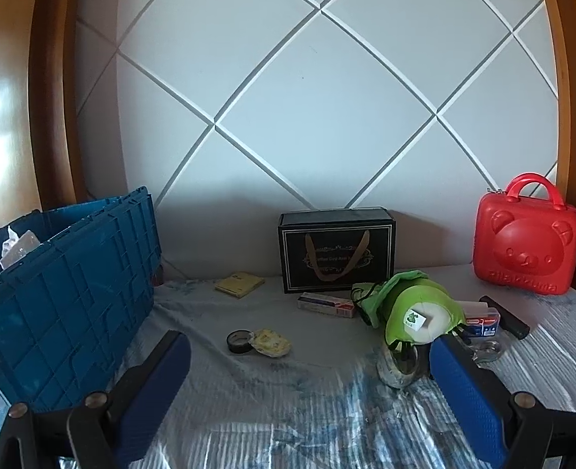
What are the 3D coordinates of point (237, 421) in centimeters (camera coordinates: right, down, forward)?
(-8.2, 28.5, 41.3)

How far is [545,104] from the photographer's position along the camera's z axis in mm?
672

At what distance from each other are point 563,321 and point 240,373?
2.396 ft

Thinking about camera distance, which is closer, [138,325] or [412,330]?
[412,330]

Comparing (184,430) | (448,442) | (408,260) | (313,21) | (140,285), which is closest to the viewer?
(448,442)

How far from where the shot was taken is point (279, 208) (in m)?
0.85

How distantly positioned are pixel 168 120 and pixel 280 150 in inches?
12.89

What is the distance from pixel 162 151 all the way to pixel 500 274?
97.1cm

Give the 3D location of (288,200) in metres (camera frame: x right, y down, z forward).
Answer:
(0.001, -0.092, 0.839)

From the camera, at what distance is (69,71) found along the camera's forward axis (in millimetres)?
656

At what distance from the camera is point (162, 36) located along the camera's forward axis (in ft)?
2.29

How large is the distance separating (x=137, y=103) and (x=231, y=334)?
677 millimetres

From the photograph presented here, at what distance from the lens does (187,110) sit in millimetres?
769

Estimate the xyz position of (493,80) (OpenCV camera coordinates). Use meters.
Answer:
(0.581, -0.458, 0.677)

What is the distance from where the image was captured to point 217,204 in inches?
33.49

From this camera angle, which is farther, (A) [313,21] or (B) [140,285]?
(A) [313,21]

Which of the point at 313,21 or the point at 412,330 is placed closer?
the point at 412,330

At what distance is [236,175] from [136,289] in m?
0.40

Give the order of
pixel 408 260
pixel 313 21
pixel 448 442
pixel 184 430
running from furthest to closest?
pixel 408 260
pixel 313 21
pixel 184 430
pixel 448 442

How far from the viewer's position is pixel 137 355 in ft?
1.88

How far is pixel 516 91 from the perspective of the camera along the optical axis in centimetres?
67.6

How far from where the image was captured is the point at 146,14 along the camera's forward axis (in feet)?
2.21

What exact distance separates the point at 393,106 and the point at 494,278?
20.63 inches
